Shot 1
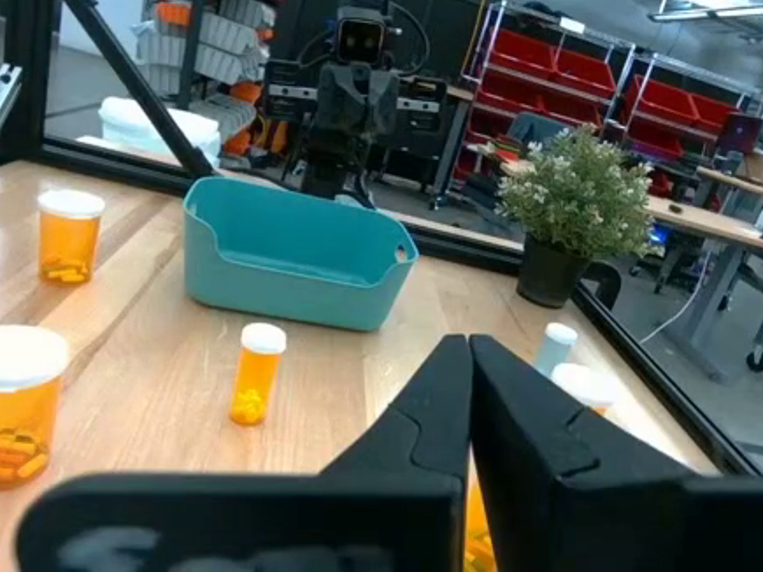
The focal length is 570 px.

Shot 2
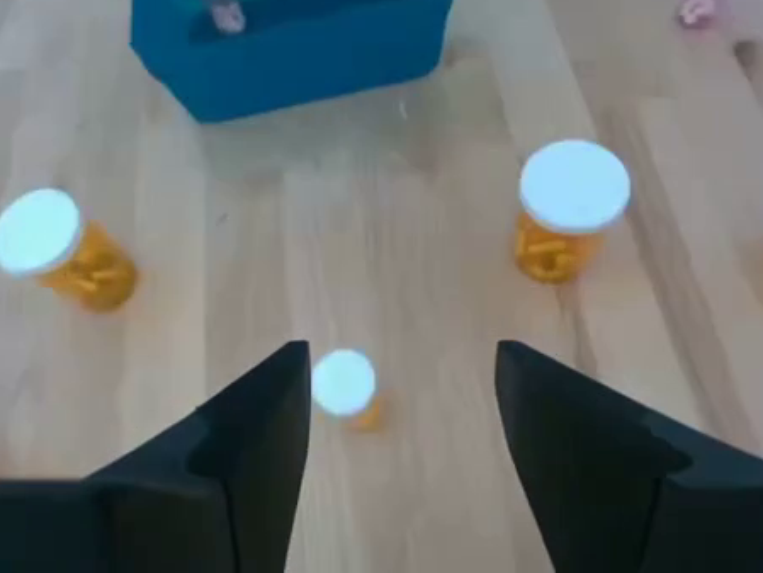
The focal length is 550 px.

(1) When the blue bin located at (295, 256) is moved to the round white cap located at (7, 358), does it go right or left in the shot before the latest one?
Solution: left
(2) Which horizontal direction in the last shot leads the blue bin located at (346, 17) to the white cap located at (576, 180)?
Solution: right
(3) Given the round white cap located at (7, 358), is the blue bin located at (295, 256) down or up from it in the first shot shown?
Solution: up
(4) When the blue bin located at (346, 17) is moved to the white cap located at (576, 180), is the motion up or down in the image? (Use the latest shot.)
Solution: down
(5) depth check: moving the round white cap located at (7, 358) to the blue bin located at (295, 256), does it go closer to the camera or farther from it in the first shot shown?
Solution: farther
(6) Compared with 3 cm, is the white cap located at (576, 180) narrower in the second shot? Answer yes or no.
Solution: no
